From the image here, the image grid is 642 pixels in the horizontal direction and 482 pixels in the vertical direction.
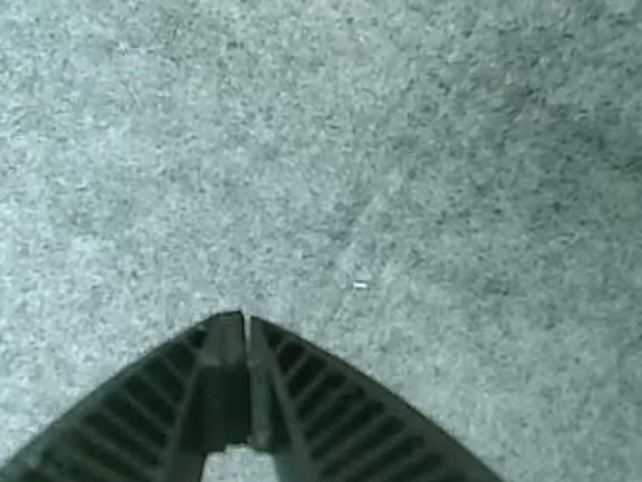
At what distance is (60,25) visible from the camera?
20.4 centimetres

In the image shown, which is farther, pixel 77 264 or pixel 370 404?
pixel 77 264

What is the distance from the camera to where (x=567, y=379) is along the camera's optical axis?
0.22 m

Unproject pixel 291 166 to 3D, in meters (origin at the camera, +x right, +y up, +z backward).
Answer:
(-0.007, 0.018, -0.208)

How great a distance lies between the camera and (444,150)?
20.8cm

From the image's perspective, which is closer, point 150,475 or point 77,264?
point 150,475

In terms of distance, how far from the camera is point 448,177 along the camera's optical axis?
209 millimetres

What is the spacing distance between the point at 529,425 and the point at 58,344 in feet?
0.39

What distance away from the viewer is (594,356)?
0.21 m

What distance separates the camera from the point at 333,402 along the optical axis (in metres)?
0.11

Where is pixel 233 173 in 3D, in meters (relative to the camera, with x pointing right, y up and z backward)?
(-0.021, 0.016, -0.208)

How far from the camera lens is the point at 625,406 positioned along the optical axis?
8.53 inches

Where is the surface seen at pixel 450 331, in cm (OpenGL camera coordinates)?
(3.2, -2.2, -21.6)

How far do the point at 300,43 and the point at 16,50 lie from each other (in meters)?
0.07

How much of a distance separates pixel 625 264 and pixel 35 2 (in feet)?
0.51

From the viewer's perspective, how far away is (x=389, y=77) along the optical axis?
20.5 cm

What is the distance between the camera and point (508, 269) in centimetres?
21.3

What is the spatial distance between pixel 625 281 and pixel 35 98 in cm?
14.9

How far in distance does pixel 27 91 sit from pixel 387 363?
0.361 feet

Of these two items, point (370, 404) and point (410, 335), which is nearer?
point (370, 404)
